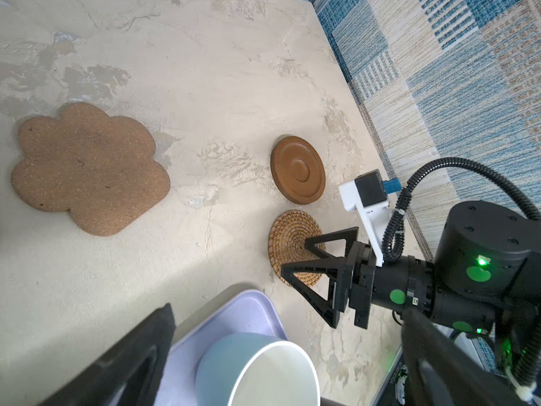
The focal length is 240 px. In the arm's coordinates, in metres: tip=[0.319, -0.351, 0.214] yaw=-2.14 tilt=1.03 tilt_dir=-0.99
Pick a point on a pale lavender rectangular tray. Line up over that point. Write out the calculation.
Pale lavender rectangular tray: pixel (249, 314)
Spot straight below the gripper: (174, 313)
Error right in the picture ≈ 0.083 m
Error up in the picture ≈ -0.002 m
Picture right, in the arm's axes = (cos(yaw), sin(yaw)) = (cos(-2.14), sin(-2.14)) = (-0.539, -0.842)
Picture up, in the arm's axes = (-sin(yaw), cos(yaw)) = (0.842, -0.539)
Move = error right · picture right + error up · picture up = 0.083 · (-0.539, -0.842) + (-0.002) · (0.842, -0.539) = (-0.046, -0.069) m
New position = tip + move = (0.319, -0.351) + (-0.046, -0.069) = (0.273, -0.420) m
Length of the move = √((-0.046)² + (-0.069)²) = 0.083 m
Lined up to begin with (within 0.02 m)? 0.083 ≥ 0.02, so no
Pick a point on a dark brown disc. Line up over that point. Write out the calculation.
Dark brown disc: pixel (298, 172)
Spot straight below the gripper: (174, 313)
Error right in the picture ≈ 0.155 m
Error up in the picture ≈ 0.193 m
Picture right, in the arm's axes = (cos(yaw), sin(yaw)) = (cos(-2.14), sin(-2.14)) = (-0.539, -0.842)
Picture up, in the arm's axes = (-sin(yaw), cos(yaw)) = (0.842, -0.539)
Move = error right · picture right + error up · picture up = 0.155 · (-0.539, -0.842) + 0.193 · (0.842, -0.539) = (0.079, -0.235) m
New position = tip + move = (0.319, -0.351) + (0.079, -0.235) = (0.398, -0.586) m
Length of the move = √(0.079² + (-0.235)²) = 0.248 m
Lined up to begin with (within 0.02 m)? 0.248 ≥ 0.02, so no
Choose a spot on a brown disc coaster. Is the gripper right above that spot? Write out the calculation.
Brown disc coaster: pixel (294, 226)
Spot straight below the gripper: (174, 313)
Error right in the picture ≈ 0.147 m
Error up in the picture ≈ 0.107 m
Picture right, in the arm's axes = (cos(yaw), sin(yaw)) = (cos(-2.14), sin(-2.14)) = (-0.539, -0.842)
Picture up, in the arm's axes = (-sin(yaw), cos(yaw)) = (0.842, -0.539)
Move = error right · picture right + error up · picture up = 0.147 · (-0.539, -0.842) + 0.107 · (0.842, -0.539) = (0.011, -0.181) m
New position = tip + move = (0.319, -0.351) + (0.011, -0.181) = (0.330, -0.532) m
Length of the move = √(0.011² + (-0.181)²) = 0.181 m
Lined up (within 0.02 m)? 0.181 ≥ 0.02, so no
